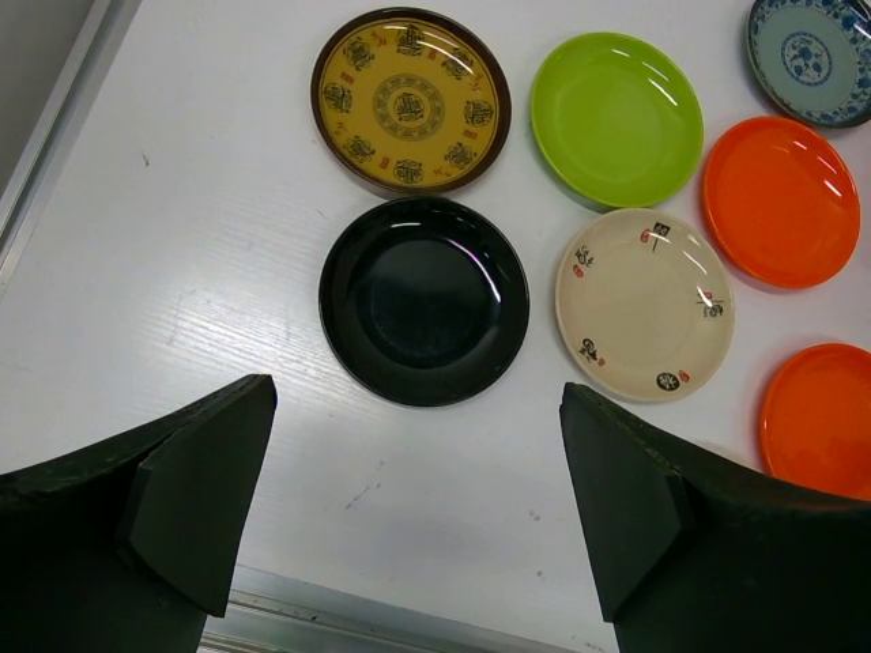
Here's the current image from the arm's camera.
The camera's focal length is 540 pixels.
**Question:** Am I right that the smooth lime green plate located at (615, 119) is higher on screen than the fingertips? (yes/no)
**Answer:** Yes.

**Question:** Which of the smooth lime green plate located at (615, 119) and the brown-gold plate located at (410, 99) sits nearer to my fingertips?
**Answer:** The brown-gold plate.

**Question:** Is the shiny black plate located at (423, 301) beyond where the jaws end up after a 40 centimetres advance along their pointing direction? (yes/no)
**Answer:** No.

